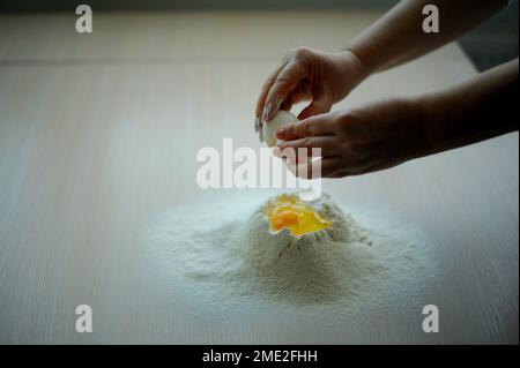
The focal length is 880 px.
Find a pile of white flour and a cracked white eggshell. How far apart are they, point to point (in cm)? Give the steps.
Pile of white flour: pixel (286, 263), depth ~ 89.0 cm
Cracked white eggshell: pixel (276, 126), depth ~ 89.7 cm
Gap across the image ~ 13.9 cm
Depth gap = 89.7 - 89.0 = 0.7 cm
Straight-line distance = sqrt(gap across the image**2 + depth gap**2) = sqrt(13.9**2 + 0.7**2) = 13.9 cm
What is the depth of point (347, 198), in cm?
103.7
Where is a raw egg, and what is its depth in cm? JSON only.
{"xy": [295, 216], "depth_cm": 91.9}
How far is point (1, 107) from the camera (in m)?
0.94
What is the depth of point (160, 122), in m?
1.15
